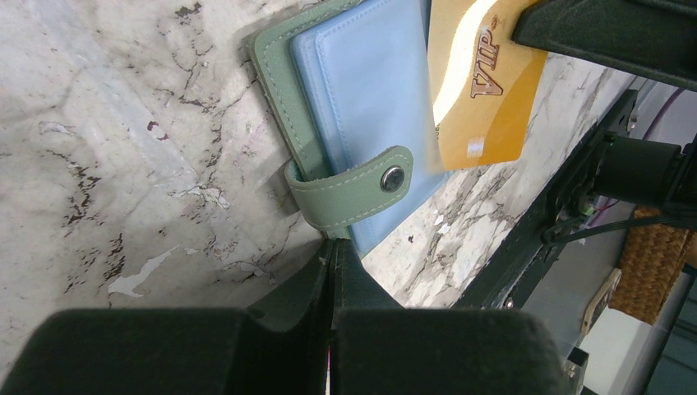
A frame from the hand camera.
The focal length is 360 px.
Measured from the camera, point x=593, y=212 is 40.8 centimeters away.
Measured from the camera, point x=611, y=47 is 14.1 centimeters away.
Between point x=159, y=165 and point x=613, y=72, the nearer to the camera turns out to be point x=159, y=165.
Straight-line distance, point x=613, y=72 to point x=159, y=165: 40.7 centimeters.
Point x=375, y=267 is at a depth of 18.0 centimeters.
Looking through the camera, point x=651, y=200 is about 32.7 centimeters away.
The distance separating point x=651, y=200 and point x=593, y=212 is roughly 8.2 centimeters.
